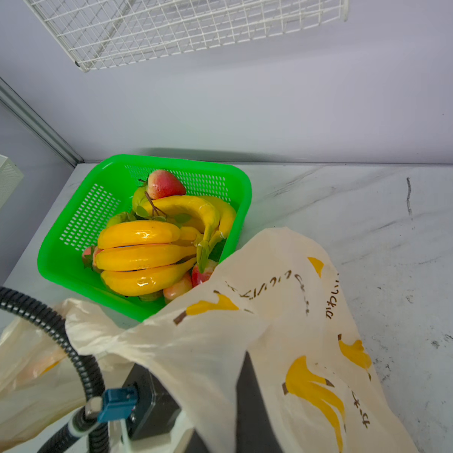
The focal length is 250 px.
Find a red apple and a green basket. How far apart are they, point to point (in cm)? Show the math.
Red apple: pixel (164, 184), depth: about 47.2 cm
Green basket: pixel (102, 197), depth: about 56.1 cm
Gap across the image: about 16.2 cm
Depth gap = 56.1 - 47.2 = 8.9 cm
Distance = sqrt(gap across the image^2 + depth gap^2) = sqrt(16.2^2 + 8.9^2) = 18.5 cm
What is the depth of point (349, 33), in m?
0.33
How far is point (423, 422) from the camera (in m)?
0.29
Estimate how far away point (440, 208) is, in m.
0.40
